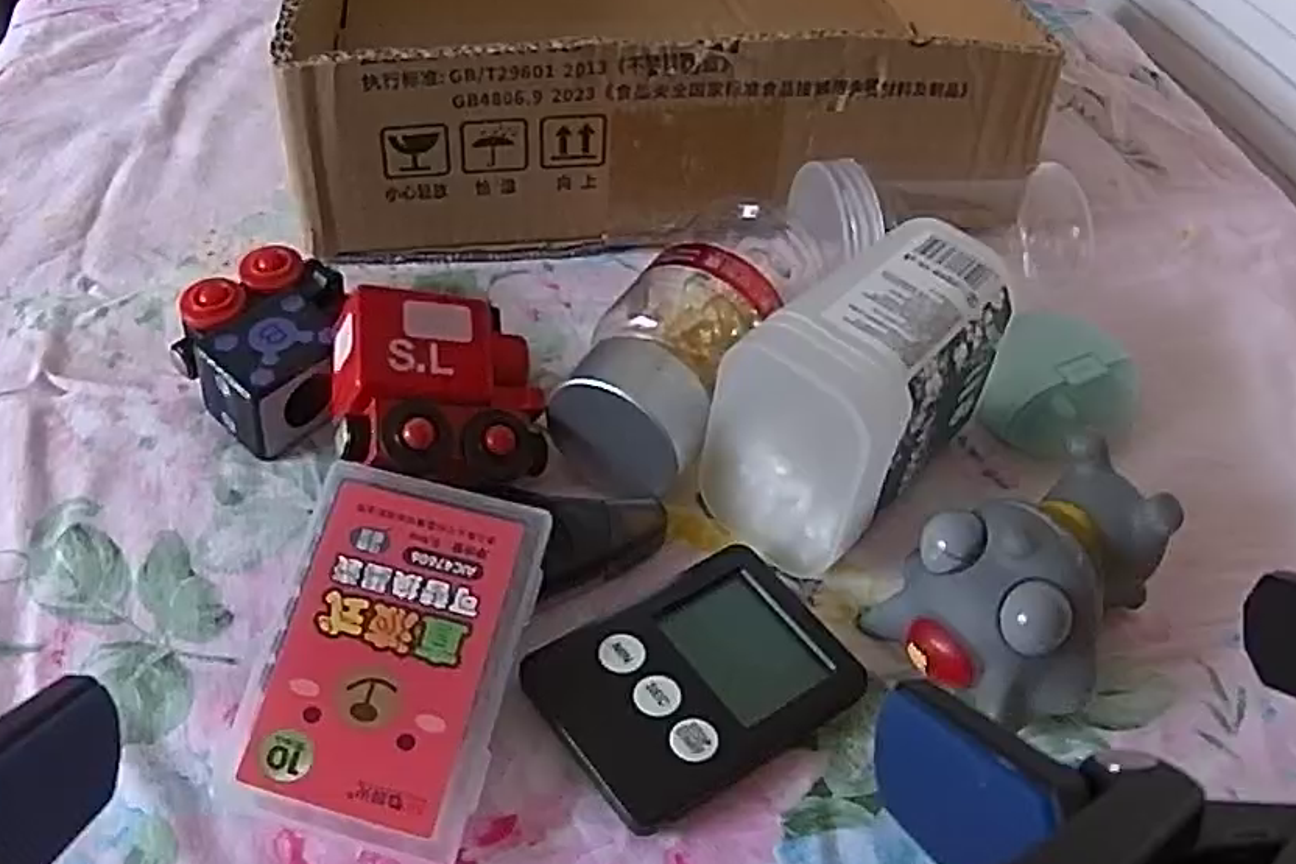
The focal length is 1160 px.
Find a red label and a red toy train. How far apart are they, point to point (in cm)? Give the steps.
Red label: pixel (698, 257), depth ≈ 30.7 cm
Red toy train: pixel (430, 375), depth ≈ 28.6 cm
Gap across the image ≈ 7.7 cm
Depth gap = 30.7 − 28.6 = 2.1 cm
Straight-line distance = √(gap across the image² + depth gap²) = √(7.7² + 2.1²) = 8.0 cm
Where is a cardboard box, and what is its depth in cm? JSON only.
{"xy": [474, 81], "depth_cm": 32.8}
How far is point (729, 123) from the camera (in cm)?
34.4
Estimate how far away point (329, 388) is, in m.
0.318
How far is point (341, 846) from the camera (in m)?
0.237
